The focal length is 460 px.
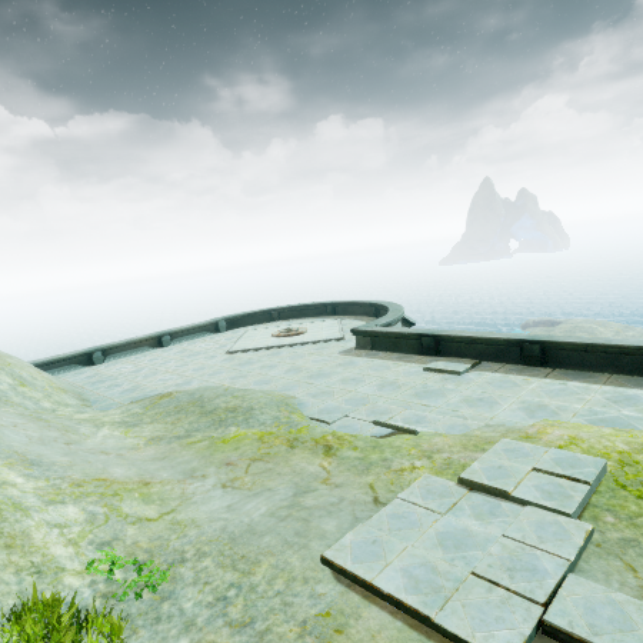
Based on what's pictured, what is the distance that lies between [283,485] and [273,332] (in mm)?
17803

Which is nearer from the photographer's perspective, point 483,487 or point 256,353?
point 483,487

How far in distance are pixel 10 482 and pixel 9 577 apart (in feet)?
7.27

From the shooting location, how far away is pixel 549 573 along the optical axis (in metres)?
5.14

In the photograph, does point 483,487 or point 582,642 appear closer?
point 582,642

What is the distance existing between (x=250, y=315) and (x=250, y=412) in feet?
59.2

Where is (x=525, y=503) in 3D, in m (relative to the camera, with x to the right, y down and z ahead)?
(2.76, 2.48, 6.42)

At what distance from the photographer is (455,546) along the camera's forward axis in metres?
5.78

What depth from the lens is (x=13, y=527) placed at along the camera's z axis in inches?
245

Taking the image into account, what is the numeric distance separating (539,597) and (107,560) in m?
5.07

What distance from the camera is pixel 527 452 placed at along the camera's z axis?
7611 mm

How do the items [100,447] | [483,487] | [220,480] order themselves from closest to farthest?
[483,487]
[220,480]
[100,447]

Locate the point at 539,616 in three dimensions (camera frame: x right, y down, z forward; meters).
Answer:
(2.12, 2.87, 4.66)

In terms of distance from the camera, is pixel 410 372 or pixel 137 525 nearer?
pixel 137 525

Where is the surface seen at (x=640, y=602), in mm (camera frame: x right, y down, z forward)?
(3097, 2722, 4651)

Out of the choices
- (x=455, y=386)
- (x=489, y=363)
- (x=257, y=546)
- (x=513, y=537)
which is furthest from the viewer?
(x=489, y=363)

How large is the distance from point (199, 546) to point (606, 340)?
1198cm

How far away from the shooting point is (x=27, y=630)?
495cm

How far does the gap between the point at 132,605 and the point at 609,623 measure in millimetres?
5011

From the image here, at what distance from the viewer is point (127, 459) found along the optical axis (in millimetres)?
9402

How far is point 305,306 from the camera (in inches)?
1173

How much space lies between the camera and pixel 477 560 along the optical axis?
5494 millimetres

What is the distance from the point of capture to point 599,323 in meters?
55.3
